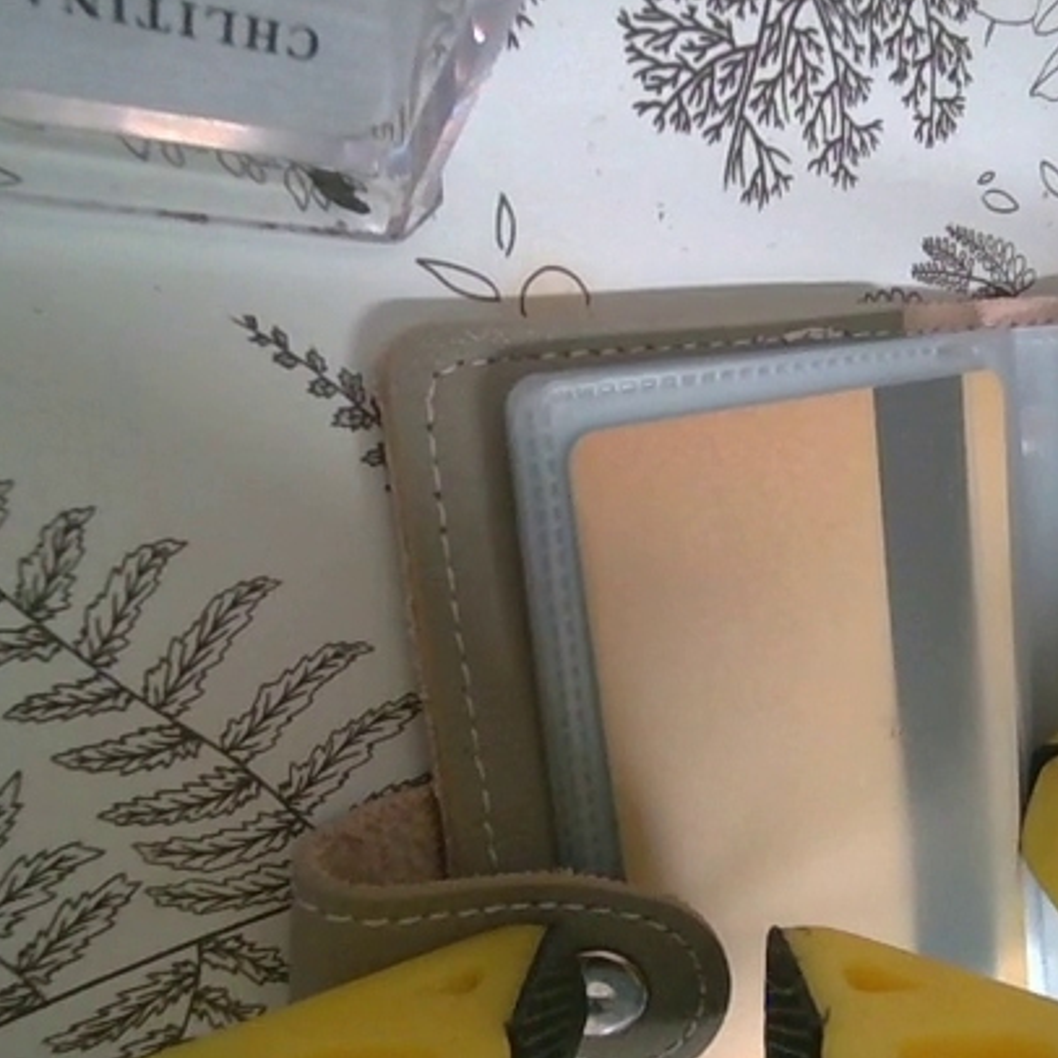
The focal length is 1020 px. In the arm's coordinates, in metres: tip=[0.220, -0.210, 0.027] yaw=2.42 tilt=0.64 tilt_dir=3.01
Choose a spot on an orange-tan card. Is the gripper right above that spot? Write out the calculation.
Orange-tan card: pixel (720, 757)
Spot straight below the gripper: (669, 972)
Error right in the picture ≈ 0.008 m
Error up in the picture ≈ 0.018 m
Picture right, in the arm's axes = (cos(yaw), sin(yaw)) = (cos(2.42), sin(2.42)) = (-0.751, 0.661)
Picture up, in the arm's axes = (-sin(yaw), cos(yaw)) = (-0.661, -0.751)
Move = error right × picture right + error up × picture up = 0.008 × (-0.751, 0.661) + 0.018 × (-0.661, -0.751) = (-0.018, -0.008) m
Goal = tip + move = (0.220, -0.210) + (-0.018, -0.008) = (0.202, -0.218) m
Length of the move = √((-0.018)² + (-0.008)²) = 0.01970 m
Lined up (within 0.02 m)? 0.01970 < 0.02, so yes
